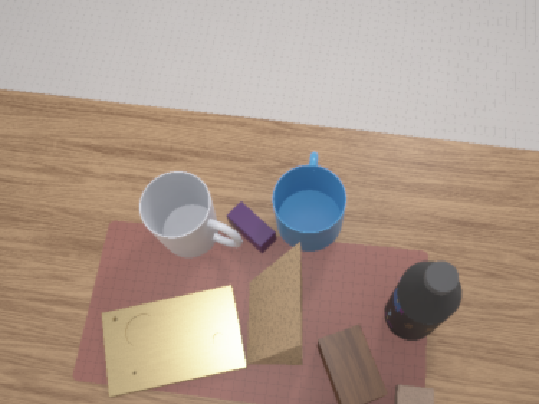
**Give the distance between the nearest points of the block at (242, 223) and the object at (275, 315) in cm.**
3.7 cm.

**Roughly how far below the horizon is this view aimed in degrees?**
68 degrees.

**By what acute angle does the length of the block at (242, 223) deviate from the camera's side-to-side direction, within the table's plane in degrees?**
44 degrees.

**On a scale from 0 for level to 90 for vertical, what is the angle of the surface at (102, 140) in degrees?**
0 degrees.

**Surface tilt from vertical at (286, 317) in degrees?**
22 degrees.

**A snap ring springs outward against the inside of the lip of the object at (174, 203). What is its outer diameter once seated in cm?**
8.2 cm.

